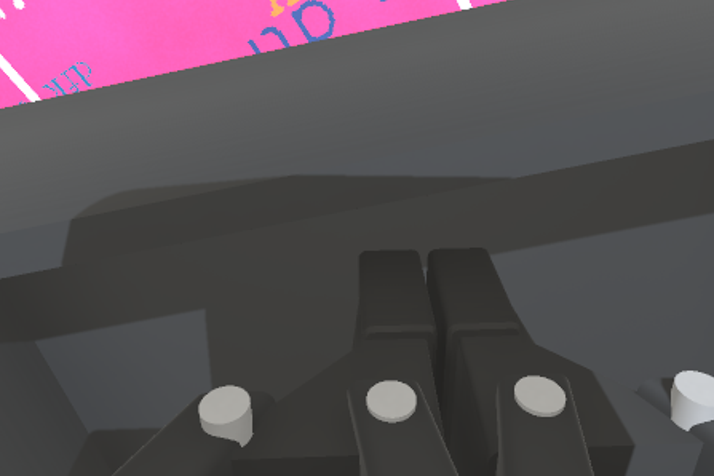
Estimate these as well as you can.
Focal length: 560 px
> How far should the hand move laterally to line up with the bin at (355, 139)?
Left 10 mm
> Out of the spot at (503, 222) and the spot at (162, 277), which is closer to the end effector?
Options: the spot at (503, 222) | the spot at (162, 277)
the spot at (503, 222)
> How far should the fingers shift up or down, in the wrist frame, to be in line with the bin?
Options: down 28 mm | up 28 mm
up 28 mm
